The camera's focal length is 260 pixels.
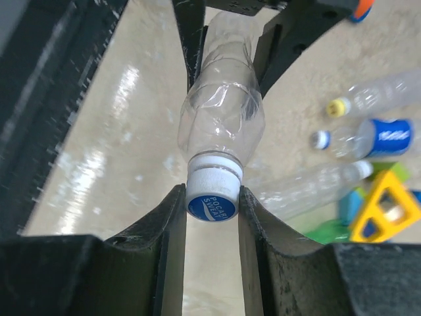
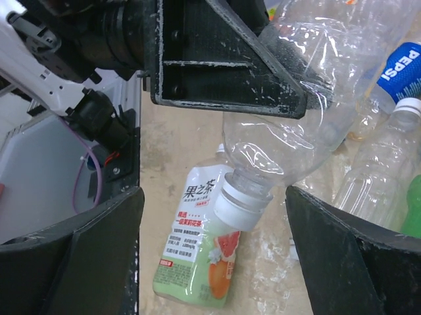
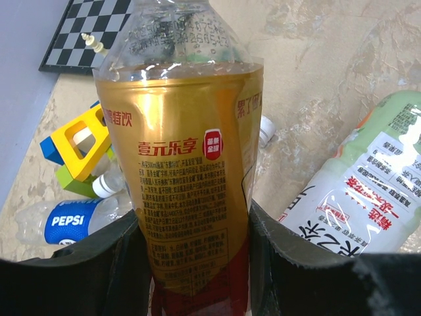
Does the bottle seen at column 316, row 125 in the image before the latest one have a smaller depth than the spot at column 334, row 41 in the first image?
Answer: yes
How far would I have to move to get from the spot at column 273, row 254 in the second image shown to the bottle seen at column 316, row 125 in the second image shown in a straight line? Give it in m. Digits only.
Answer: 0.245
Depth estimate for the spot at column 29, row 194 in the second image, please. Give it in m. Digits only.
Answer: 0.643
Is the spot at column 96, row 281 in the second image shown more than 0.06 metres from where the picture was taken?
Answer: yes
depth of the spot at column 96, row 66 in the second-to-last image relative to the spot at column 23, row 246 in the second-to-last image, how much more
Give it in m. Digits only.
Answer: 0.171
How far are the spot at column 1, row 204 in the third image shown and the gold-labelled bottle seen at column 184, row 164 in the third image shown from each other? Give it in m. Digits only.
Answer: 0.573
